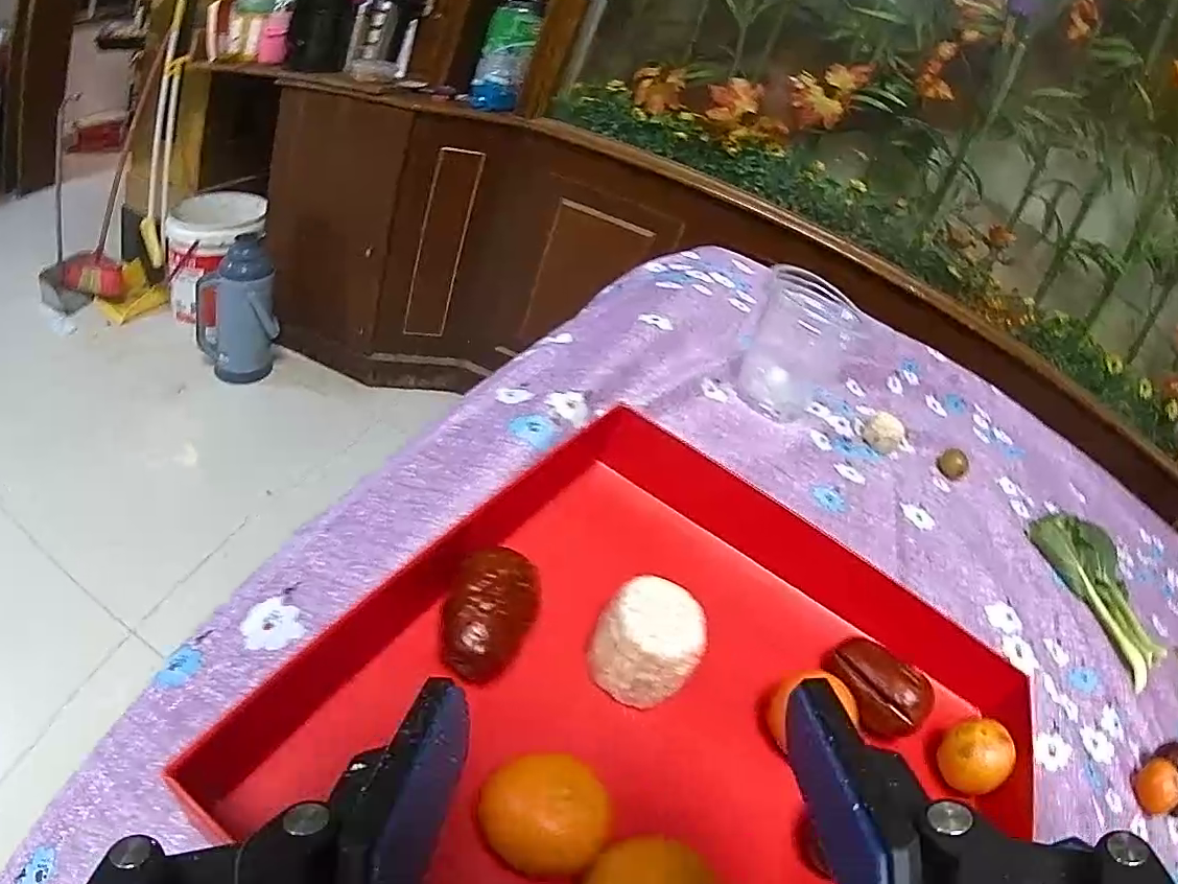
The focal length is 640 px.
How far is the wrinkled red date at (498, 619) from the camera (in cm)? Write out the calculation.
Real size ≈ 2.5 cm
Edges: (451, 596), (525, 633)
Size in the image = √((525 - 451)² + (633 - 596)²) = 83 px
Distance from the camera = focal length × real size / size in the image = 640 × 2.5 / 83 = 19.3 cm
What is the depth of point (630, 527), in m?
0.274
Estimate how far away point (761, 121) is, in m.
1.131
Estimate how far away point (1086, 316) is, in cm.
116.9
